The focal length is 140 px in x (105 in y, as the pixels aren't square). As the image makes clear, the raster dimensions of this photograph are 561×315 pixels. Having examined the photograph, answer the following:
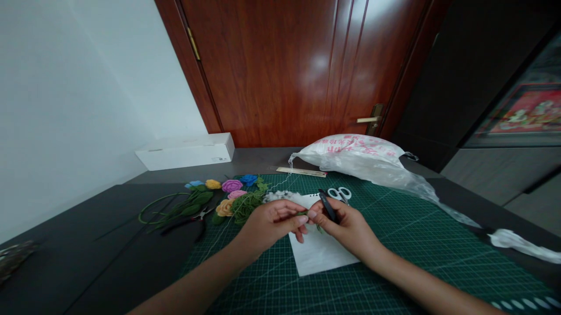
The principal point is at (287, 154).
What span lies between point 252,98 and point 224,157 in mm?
432

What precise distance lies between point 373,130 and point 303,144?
432 millimetres

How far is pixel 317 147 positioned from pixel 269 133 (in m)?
0.431

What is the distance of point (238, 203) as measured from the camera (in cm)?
33.4

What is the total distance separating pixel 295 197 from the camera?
1.296 feet

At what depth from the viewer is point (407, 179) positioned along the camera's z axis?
0.274m

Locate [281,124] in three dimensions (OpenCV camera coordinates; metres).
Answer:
(-0.033, -0.235, 0.812)

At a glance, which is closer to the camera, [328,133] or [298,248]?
[298,248]

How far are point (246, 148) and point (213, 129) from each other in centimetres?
24.1

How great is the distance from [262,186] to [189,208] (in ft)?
0.713

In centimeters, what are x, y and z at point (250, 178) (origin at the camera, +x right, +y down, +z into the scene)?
(-13.2, 11.0, 48.8)

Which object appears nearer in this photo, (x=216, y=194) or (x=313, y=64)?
(x=216, y=194)

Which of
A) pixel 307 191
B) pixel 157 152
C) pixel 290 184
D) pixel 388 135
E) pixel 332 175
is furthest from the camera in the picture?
pixel 388 135

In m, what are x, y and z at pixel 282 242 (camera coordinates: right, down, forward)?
(-0.011, 0.247, 0.296)

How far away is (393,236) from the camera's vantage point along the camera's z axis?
0.302 meters

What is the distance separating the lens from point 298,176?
1.750 feet

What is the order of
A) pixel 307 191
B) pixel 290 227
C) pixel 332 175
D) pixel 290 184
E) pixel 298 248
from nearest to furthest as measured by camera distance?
1. pixel 290 227
2. pixel 298 248
3. pixel 307 191
4. pixel 290 184
5. pixel 332 175

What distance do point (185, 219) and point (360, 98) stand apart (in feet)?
3.157

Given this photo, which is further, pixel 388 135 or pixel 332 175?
pixel 388 135

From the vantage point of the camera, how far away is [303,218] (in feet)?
0.748

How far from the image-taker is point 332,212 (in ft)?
0.792

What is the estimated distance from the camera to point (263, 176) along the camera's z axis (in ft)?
1.762

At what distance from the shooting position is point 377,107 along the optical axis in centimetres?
74.8
